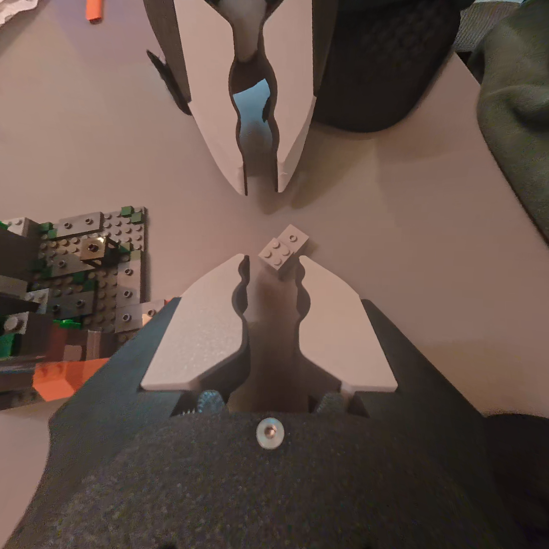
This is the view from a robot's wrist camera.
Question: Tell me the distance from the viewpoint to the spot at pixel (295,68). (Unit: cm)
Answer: ~12.5 cm

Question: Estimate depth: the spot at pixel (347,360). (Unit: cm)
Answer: ~6.9 cm

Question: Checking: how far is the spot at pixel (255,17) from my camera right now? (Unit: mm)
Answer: ~130 mm

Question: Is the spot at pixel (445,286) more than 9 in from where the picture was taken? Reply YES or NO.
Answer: NO

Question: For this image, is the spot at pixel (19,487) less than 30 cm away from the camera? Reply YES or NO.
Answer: YES

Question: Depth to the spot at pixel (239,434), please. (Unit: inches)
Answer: ~1.9 in

